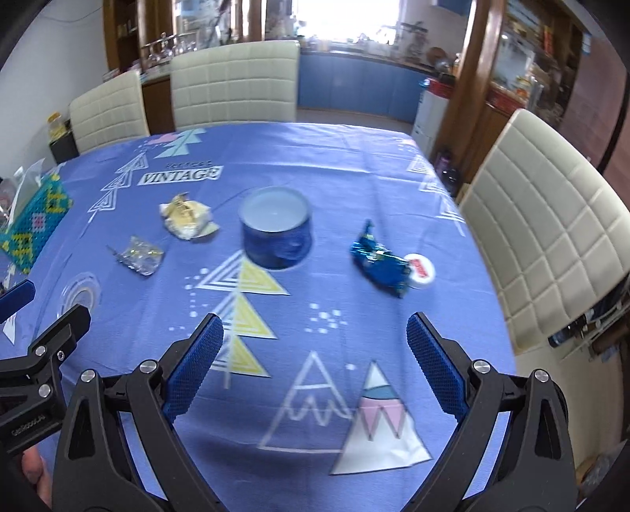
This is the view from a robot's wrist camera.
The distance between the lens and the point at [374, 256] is 23.6 cm.
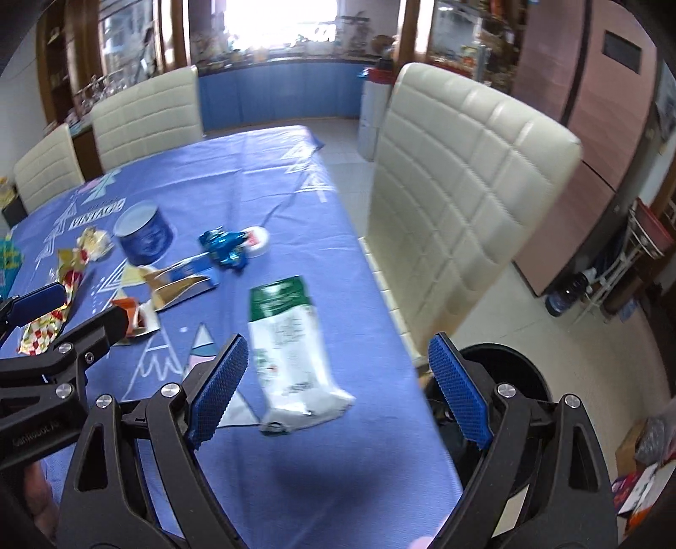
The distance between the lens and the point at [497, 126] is 25.0 cm.
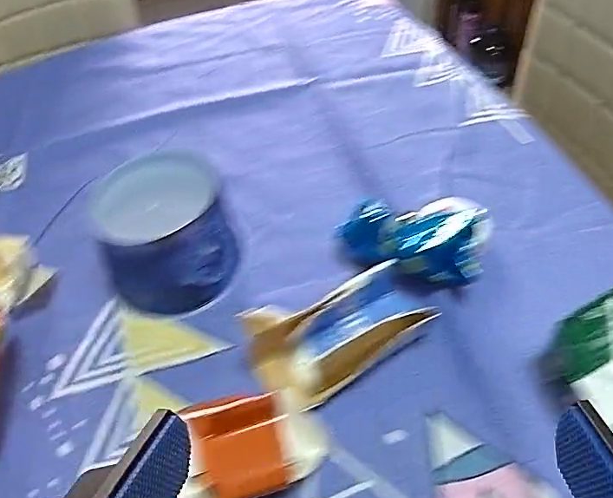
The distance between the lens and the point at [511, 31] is 169.3 cm.
